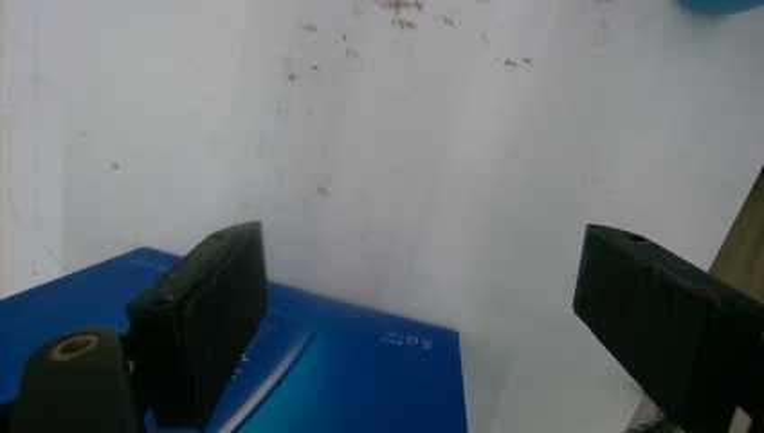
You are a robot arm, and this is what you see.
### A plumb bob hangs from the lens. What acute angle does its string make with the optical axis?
About 15 deg.

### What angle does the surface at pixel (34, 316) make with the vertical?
About 0 deg.

